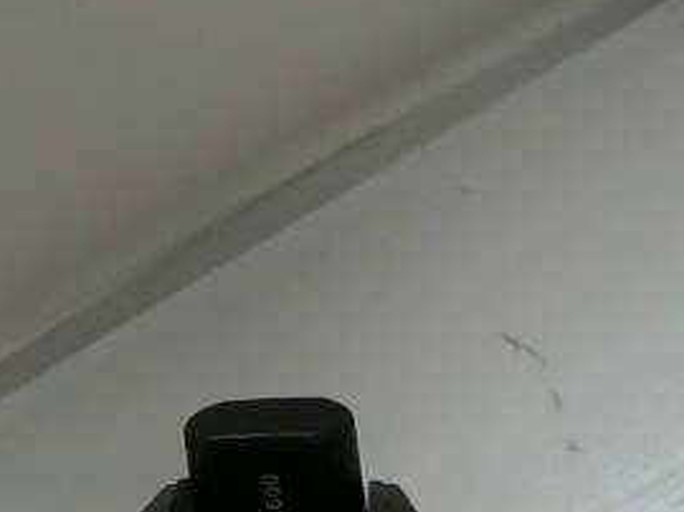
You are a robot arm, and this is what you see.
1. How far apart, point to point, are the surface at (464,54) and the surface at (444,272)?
Straight line: 0.118 m.
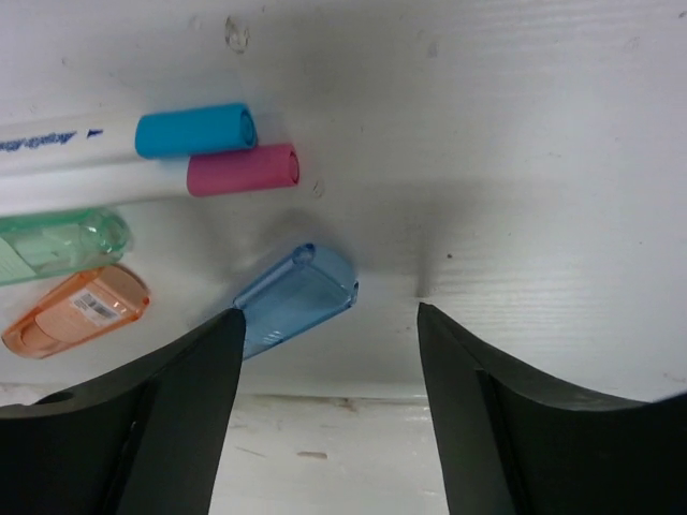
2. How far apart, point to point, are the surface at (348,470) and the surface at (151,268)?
Straight line: 0.167 m.
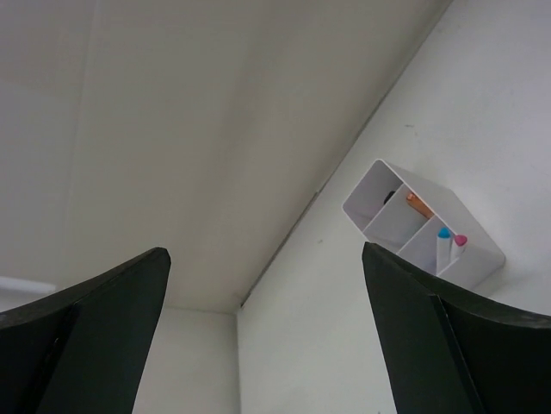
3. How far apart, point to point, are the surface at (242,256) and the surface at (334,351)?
Straight line: 0.448 m.
